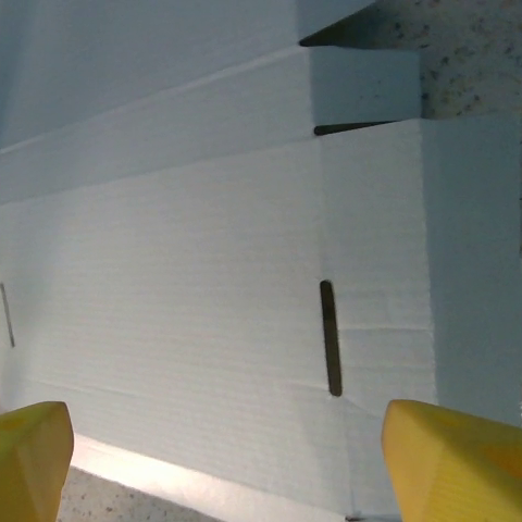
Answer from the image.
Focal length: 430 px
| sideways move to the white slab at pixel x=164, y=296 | 2.5 centimetres left |
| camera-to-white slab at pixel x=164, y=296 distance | 17.9 centimetres |
